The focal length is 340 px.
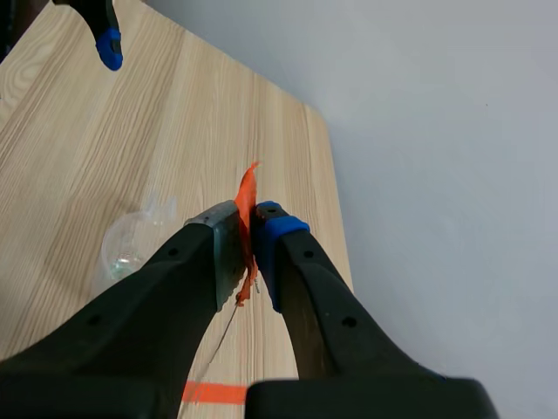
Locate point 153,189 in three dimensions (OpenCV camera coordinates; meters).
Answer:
(-0.180, -0.024, 0.466)

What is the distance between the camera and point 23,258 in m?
0.337

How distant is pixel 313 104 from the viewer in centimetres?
86.1

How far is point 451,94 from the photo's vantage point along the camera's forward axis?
28.04 inches

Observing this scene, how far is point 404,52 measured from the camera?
71.3cm

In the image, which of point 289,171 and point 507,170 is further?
point 507,170

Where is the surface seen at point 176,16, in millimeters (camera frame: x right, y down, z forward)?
(-291, -517, 913)

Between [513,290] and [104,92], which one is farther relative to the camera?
[513,290]

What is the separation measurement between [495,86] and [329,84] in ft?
1.150

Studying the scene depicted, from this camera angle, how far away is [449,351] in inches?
40.33

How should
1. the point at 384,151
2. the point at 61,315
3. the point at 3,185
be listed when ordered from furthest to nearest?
1. the point at 384,151
2. the point at 3,185
3. the point at 61,315

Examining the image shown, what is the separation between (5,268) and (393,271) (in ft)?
2.930

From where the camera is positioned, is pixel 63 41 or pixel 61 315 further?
pixel 63 41

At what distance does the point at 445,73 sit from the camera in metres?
0.699

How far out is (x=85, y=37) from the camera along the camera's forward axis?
1.714ft

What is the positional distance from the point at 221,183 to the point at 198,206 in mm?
66

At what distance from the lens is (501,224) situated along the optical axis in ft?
2.572

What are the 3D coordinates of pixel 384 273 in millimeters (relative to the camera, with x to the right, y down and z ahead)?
(294, 196, 1005)

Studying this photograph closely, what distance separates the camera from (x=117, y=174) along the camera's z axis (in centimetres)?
44.5

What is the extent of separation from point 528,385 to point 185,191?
1085 millimetres

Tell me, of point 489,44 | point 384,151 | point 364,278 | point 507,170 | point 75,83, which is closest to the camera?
point 75,83

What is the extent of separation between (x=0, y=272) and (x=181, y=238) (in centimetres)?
33.5

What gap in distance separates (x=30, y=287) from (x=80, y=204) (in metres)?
0.107
